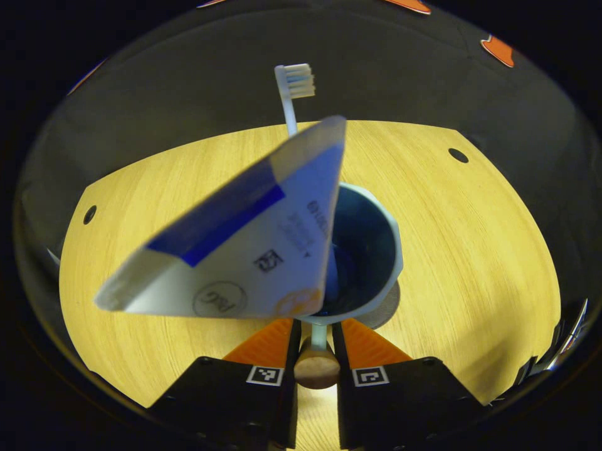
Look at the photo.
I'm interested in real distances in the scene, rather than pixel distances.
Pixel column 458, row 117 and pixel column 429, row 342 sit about 0.515m from each other.
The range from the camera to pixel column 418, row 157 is 0.277m.
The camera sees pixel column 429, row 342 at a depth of 0.146m.
